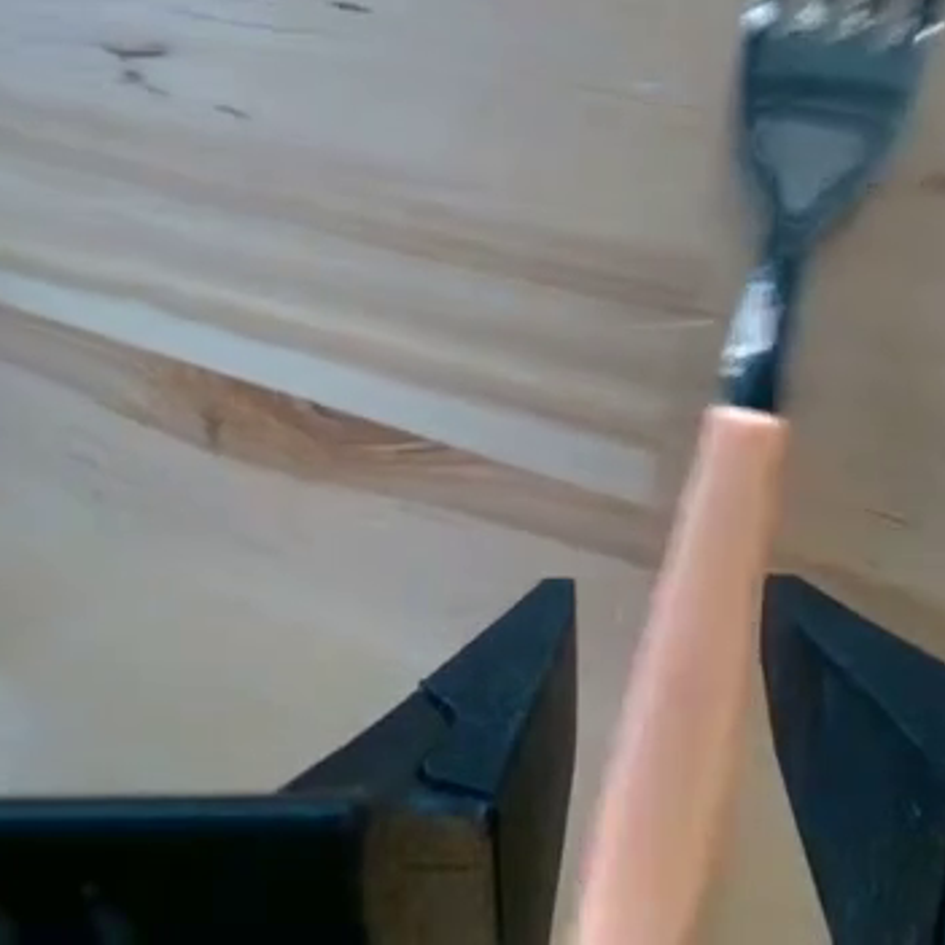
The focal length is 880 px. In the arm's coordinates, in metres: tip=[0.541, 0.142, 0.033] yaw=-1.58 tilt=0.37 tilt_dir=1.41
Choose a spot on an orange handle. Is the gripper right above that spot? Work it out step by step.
Orange handle: at (701, 596)
Going straight down, the gripper lands at: (729, 534)
Error right in the picture ~ -0.003 m
Error up in the picture ~ -0.010 m
Picture right, in the arm's axes = (cos(yaw), sin(yaw)) = (cos(-1.58), sin(-1.58)) = (-0.009, -1.000)
Picture up, in the arm's axes = (-sin(yaw), cos(yaw)) = (1.000, -0.009)
Move = error right * picture right + error up * picture up = -0.003 * (-0.009, -1.000) + (-0.010) * (1.000, -0.009) = (-0.010, 0.003) m
Goal = tip + move = (0.541, 0.142) + (-0.010, 0.003) = (0.531, 0.145) m
Length of the move = sqrt((-0.010)**2 + 0.003**2) = 0.010 m
Lined up (within 0.02 m)? 0.010 < 0.02, so yes
